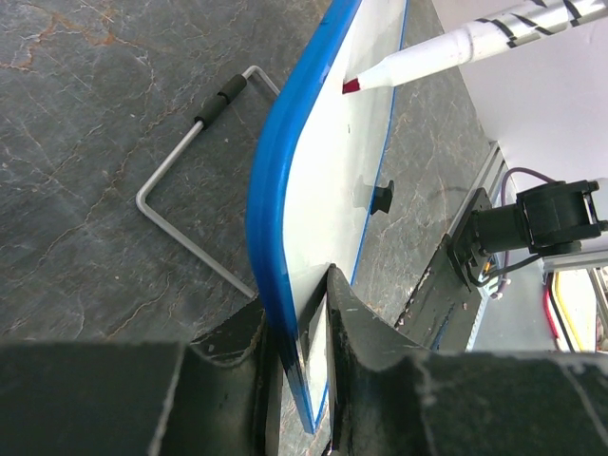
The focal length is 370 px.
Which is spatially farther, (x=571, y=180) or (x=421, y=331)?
(x=571, y=180)

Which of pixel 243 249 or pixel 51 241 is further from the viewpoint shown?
pixel 243 249

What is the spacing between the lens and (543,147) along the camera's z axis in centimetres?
70.9

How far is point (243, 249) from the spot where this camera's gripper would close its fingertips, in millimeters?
107

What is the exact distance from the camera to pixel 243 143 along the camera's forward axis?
0.27 meters

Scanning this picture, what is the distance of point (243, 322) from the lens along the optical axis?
9.2 centimetres

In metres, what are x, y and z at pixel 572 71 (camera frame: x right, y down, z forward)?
(0.440, -0.263, 0.617)

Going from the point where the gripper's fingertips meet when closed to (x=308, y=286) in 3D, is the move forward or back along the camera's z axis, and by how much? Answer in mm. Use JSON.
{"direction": "back", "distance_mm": 45}

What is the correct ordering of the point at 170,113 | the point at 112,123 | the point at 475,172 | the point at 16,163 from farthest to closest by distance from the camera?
1. the point at 475,172
2. the point at 170,113
3. the point at 112,123
4. the point at 16,163

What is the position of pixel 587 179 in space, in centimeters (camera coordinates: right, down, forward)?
(53.3, -9.6, 70.7)

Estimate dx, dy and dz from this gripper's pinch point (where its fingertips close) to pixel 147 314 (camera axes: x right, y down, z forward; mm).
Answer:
(-83, 26, 46)

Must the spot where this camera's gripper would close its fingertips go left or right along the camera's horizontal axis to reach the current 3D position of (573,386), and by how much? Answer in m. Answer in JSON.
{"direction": "right", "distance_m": 0.025}

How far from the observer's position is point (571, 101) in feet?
2.11

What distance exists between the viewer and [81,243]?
17.9cm

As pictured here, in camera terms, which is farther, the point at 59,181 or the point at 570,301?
the point at 570,301

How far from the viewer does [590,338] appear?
91.2 cm

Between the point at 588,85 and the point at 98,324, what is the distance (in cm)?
77.4

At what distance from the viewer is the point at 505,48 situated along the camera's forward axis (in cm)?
9.7

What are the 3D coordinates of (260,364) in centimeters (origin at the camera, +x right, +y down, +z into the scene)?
(-0.9, 2.5, 6.8)

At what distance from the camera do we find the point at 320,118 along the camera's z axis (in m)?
0.08

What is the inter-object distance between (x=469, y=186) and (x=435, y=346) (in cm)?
29.4

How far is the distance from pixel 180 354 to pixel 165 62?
0.24 metres

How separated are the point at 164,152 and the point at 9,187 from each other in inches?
3.11

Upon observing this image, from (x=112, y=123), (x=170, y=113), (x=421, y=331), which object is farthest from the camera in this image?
(x=421, y=331)

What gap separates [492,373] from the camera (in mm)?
33

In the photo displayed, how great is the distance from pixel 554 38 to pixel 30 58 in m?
0.72

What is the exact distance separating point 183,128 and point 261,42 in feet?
0.40
